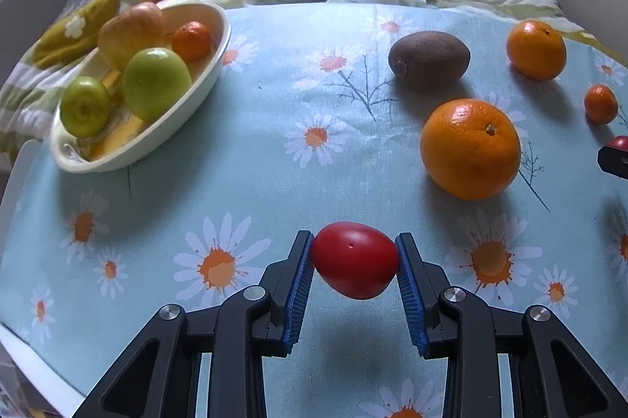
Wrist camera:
Query: If this photo were mirrored horizontally, which would appear on the left, the brown kiwi or the small mandarin located at (601, 103)?
Result: the small mandarin
Query: If a background remover erased everything farther away than the nearer of the red tomato located at (354, 264) and the brown kiwi, would the red tomato located at (354, 264) survive?
Result: yes
Query: If a person has spotted the yellowish-red apple, is looking rightward in the picture the right advice for finding the brown kiwi?
Result: yes
Query: If a robot told to pick up whichever of the red tomato located at (354, 264) or the large orange located at (470, 149) is on the left grabbed the wrong one, which did it grab?
Result: the large orange
Query: If you traced a finger across the picture starting from its left side, would it hit the red tomato located at (354, 264) after the yellowish-red apple?
Result: yes
Query: Consider two claims. First: the small mandarin located at (601, 103) is farther from the lens than the red tomato located at (354, 264). Second: the red tomato located at (354, 264) is farther from the lens than the small mandarin located at (601, 103). Which one is wrong, the second claim or the first claim?
Result: the second claim
